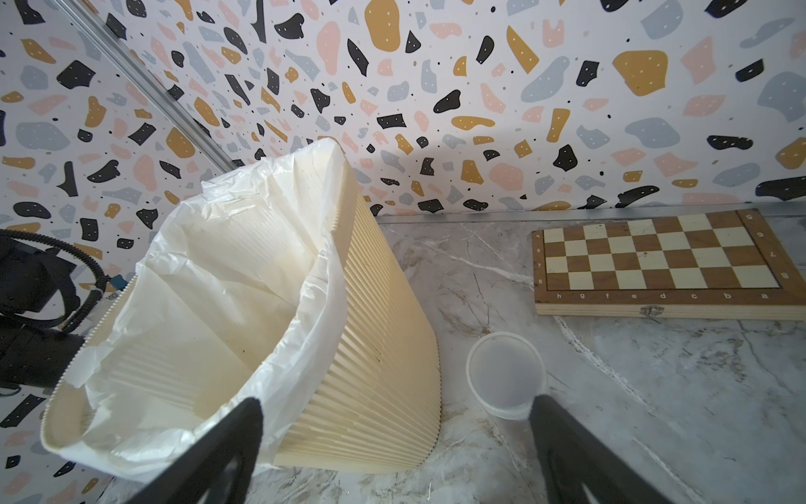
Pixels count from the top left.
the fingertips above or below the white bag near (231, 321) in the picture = below
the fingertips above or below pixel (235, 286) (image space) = below
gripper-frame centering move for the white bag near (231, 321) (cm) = 20.2 left; 13.5 down
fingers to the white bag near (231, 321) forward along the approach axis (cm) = 20.4
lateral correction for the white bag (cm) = 20.2 left
